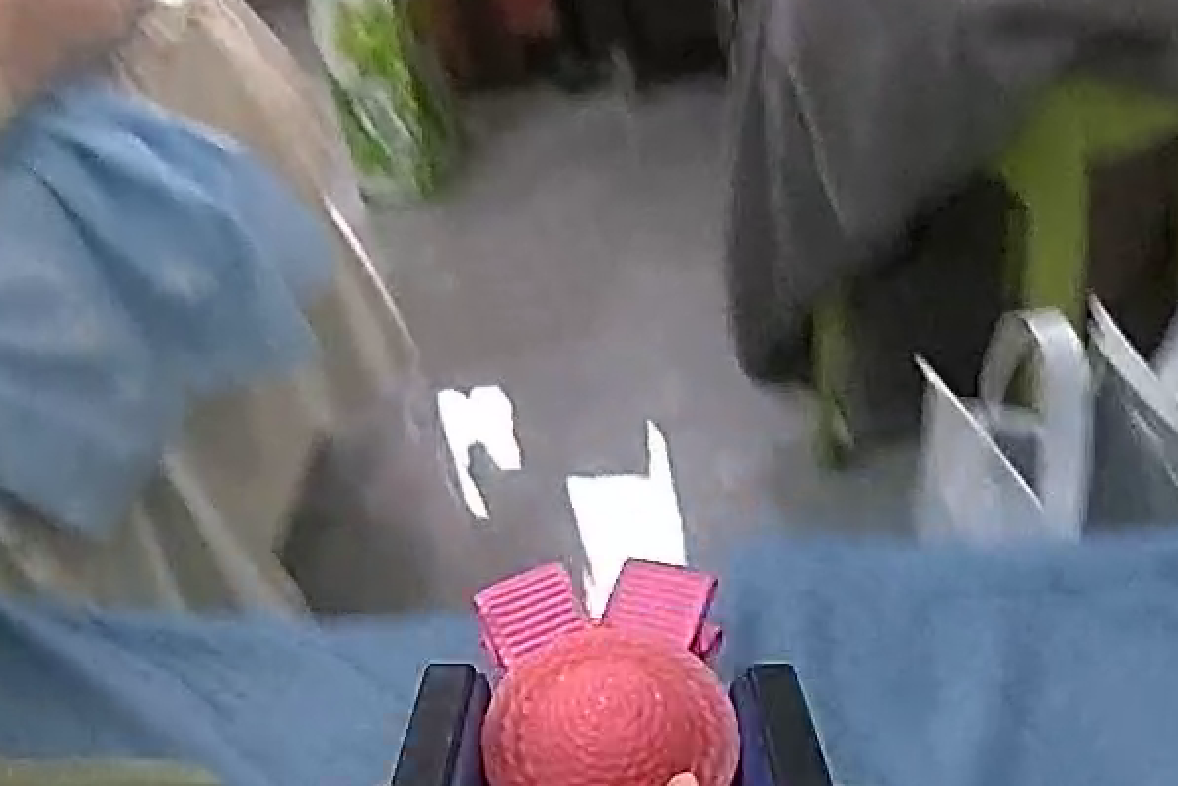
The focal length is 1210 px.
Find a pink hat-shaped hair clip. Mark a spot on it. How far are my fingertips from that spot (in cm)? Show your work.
Where the fingertips would meet: pixel (602, 722), depth ≈ 12.9 cm
Pink hat-shaped hair clip: pixel (608, 731), depth ≈ 10.9 cm
Ahead = object depth - fingertip depth = 10.9 - 12.9 = -2.0 cm
Right of the fingertips ≈ 0.0 cm
Down from the fingertips ≈ -0.5 cm
Distance = √(ahead² + right² + down²) = √((-2.0)² + 0.0² + (-0.5)²) = 2.1 cm
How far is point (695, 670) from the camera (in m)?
0.115
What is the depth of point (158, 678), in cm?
50.3
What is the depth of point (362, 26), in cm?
146.5
